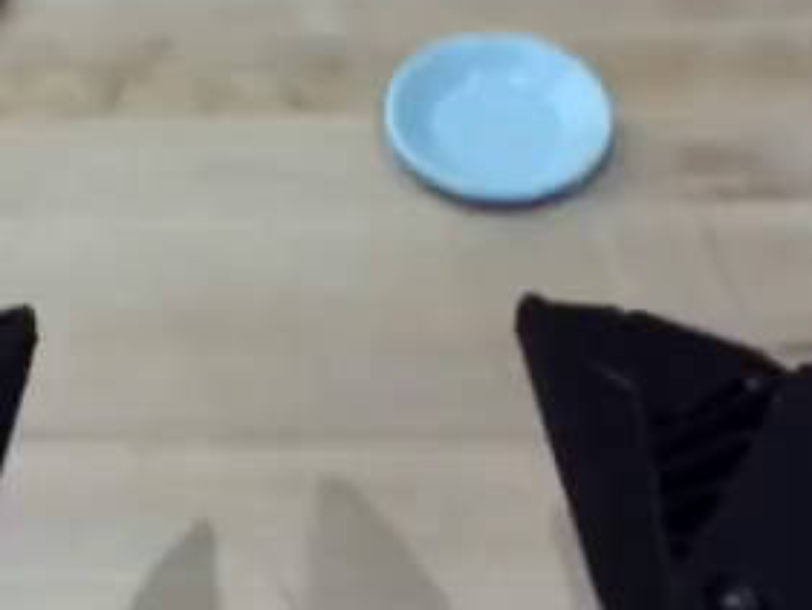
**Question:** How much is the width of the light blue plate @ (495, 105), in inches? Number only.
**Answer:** 3.1

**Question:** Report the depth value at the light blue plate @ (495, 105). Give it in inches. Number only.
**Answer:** 15.2

